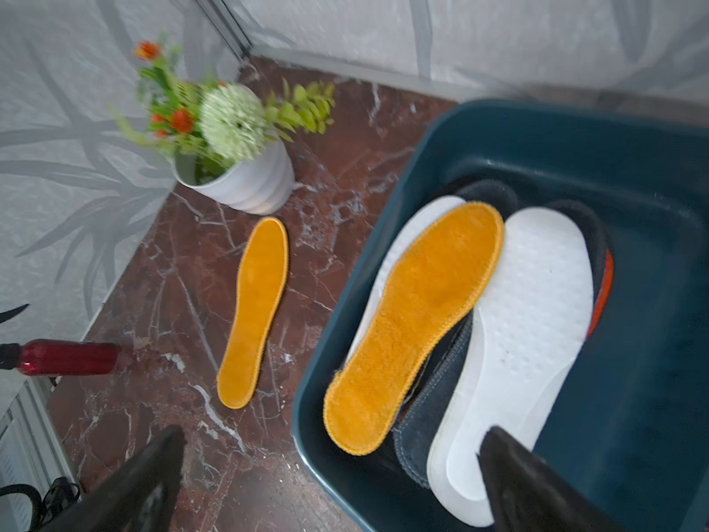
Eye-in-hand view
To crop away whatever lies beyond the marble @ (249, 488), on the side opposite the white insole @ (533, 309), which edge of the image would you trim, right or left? Left
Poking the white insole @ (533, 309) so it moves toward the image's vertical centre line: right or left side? Right
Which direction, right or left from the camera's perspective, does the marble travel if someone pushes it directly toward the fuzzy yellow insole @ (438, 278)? Right
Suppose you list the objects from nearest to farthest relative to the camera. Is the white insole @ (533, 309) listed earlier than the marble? Yes
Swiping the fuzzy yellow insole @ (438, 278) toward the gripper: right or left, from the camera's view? Left
